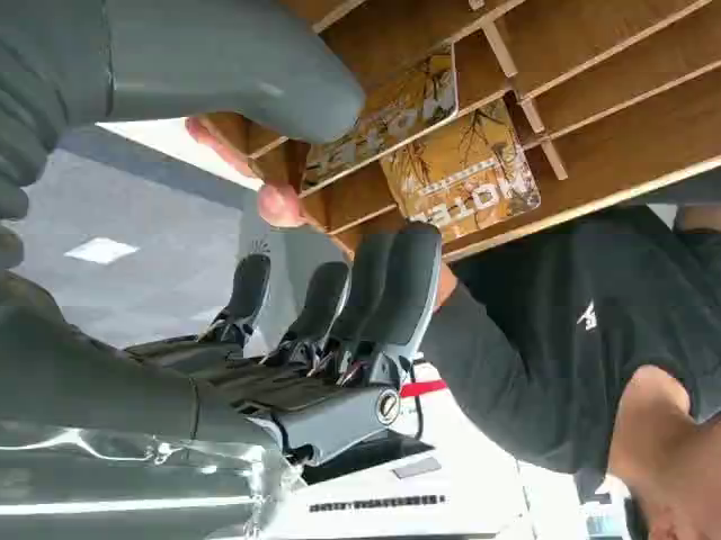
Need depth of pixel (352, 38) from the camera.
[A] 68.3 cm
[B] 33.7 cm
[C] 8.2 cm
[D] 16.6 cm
D
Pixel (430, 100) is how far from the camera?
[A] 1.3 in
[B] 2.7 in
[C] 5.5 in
C
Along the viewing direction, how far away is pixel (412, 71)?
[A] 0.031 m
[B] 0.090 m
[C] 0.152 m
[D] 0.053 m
C
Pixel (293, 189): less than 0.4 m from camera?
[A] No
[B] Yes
B
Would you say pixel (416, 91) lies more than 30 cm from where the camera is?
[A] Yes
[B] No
B
